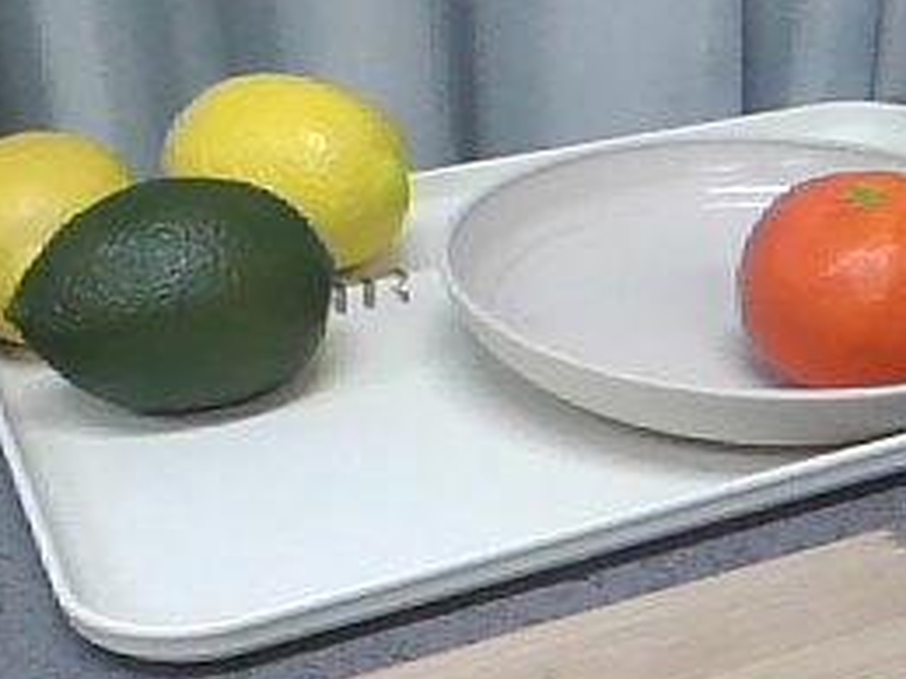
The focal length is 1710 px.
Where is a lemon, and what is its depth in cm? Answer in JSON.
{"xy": [309, 162], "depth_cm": 54.2}
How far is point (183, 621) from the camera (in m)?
0.406
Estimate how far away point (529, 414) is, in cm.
49.5
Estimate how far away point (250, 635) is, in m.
0.388
